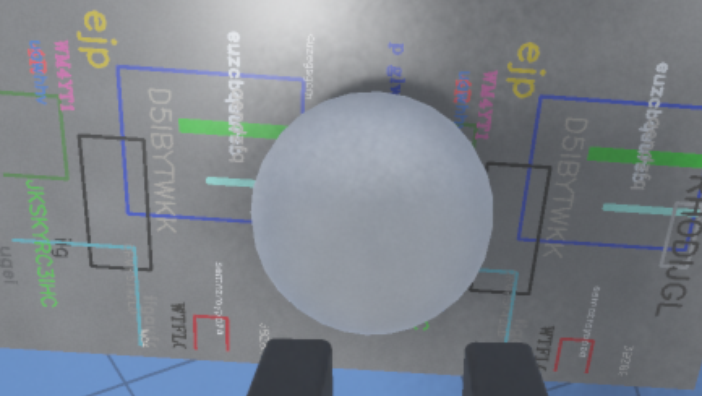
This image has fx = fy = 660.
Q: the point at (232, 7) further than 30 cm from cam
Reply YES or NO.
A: NO
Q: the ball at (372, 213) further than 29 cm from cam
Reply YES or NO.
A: NO
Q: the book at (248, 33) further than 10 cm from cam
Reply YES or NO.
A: YES
